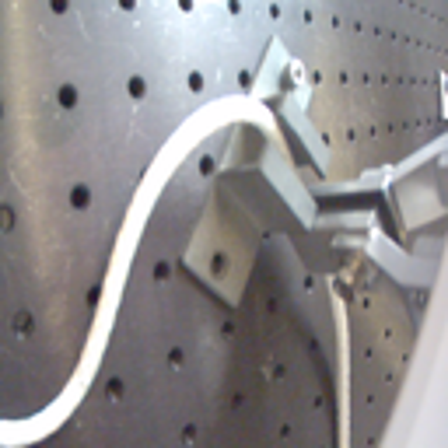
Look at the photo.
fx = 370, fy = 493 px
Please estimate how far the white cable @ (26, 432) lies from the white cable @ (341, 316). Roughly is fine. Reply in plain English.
Taking depth into account, the white cable @ (26, 432) and the white cable @ (341, 316) are 14 centimetres apart.
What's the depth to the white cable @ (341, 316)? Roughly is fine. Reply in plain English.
Judging by eye, the white cable @ (341, 316) is 17 centimetres from the camera.
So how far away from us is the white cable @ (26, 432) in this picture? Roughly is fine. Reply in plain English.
In this image, the depth of the white cable @ (26, 432) is roughly 9 centimetres.
